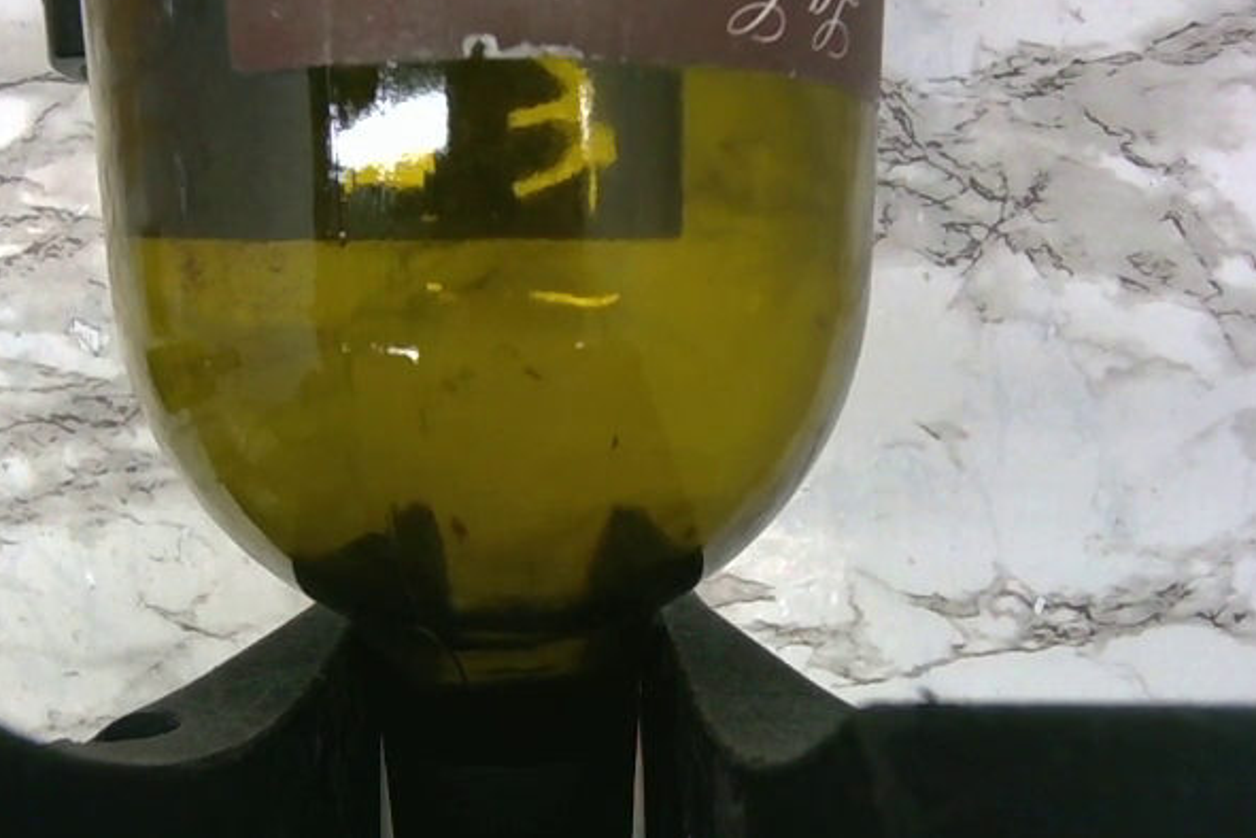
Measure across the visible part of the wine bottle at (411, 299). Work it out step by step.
True size ≈ 7.8 cm
Endpoints: (115, 299), (866, 299)
Size in pixels = 866 - 115 = 751 px
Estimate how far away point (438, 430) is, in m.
0.082
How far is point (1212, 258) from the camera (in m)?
0.255
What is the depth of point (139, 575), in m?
0.270
